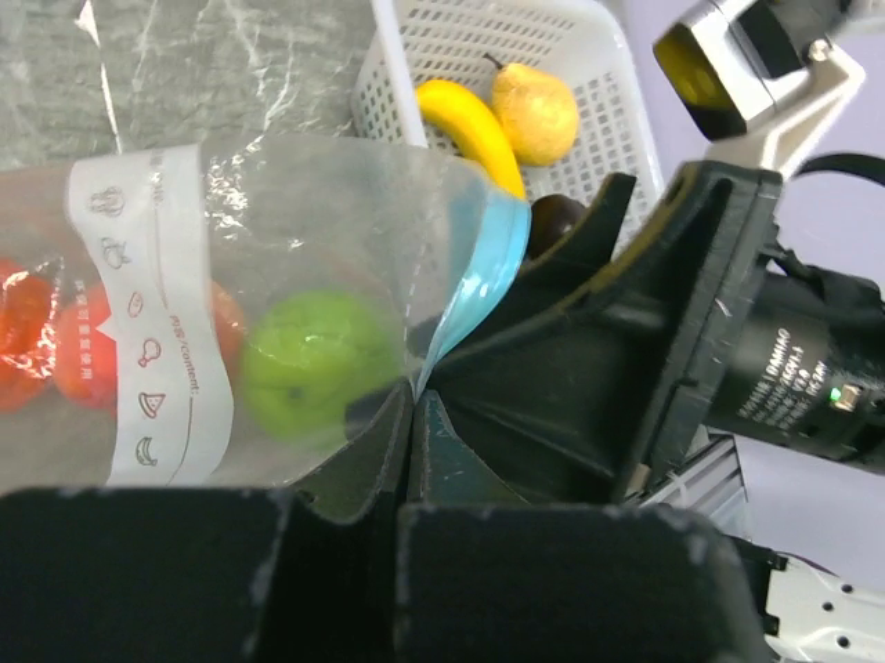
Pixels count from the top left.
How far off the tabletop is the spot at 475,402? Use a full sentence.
Measured up from the tabletop, the spot at 475,402 is at 21.1 centimeters.
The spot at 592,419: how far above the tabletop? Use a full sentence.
Measured up from the tabletop, the spot at 592,419 is at 23.4 centimeters.
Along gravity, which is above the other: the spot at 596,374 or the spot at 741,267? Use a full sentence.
The one that's higher is the spot at 741,267.
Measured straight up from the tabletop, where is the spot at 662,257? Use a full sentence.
Measured up from the tabletop, the spot at 662,257 is at 26.0 centimeters.
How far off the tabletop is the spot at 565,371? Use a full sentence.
Measured up from the tabletop, the spot at 565,371 is at 23.2 centimeters.
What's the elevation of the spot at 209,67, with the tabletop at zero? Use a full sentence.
The spot at 209,67 is 0.0 centimeters above the tabletop.
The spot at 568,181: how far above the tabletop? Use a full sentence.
The spot at 568,181 is 3.0 centimeters above the tabletop.
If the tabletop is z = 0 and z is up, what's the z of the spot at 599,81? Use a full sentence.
Measured up from the tabletop, the spot at 599,81 is at 8.1 centimeters.
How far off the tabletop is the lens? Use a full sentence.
The camera is 32.8 centimeters above the tabletop.
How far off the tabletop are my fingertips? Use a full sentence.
The fingertips are 20.5 centimeters off the tabletop.
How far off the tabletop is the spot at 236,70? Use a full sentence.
Measured up from the tabletop, the spot at 236,70 is at 0.0 centimeters.
